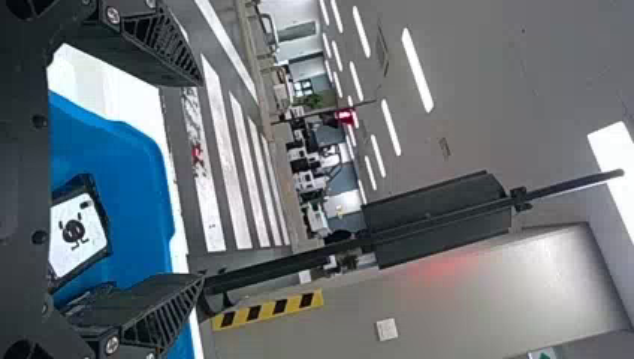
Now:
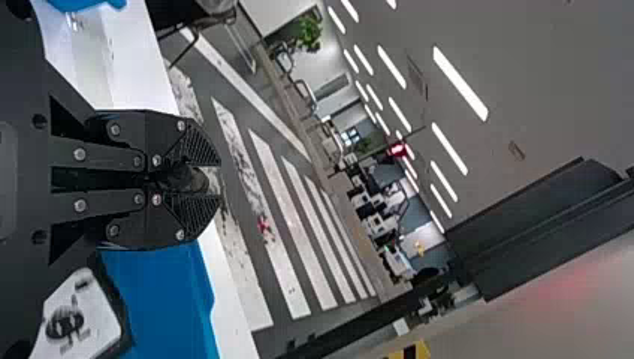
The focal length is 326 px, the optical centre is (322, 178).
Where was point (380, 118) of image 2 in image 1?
[337, 79]
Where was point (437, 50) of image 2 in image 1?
[407, 31]
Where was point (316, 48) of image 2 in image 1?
out of view
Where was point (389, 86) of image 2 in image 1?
[354, 49]
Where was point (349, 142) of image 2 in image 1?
[300, 94]
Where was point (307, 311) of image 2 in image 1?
[222, 248]
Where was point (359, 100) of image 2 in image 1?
[321, 54]
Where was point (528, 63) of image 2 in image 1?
[477, 73]
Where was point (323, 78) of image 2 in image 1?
[291, 19]
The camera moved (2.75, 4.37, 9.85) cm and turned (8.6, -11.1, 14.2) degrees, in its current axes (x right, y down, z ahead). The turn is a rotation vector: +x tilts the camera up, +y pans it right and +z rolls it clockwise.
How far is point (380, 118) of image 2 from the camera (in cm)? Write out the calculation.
In image 1: (337, 79)
Lens distortion: small
With the camera's turn undone = (337, 79) rotated by (-8.6, 11.1, -14.2) degrees = (381, 120)
Shift in y = 120 - 118 = 2 px, too small to triangulate
Depth ≈ 788.4 cm
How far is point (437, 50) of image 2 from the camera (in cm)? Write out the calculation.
In image 1: (407, 31)
Lens distortion: small
With the camera's turn undone = (407, 31) rotated by (-8.6, 11.1, -14.2) degrees = (437, 56)
Shift in y = 56 - 50 = 6 px, too small to triangulate
Depth ≈ 446.0 cm
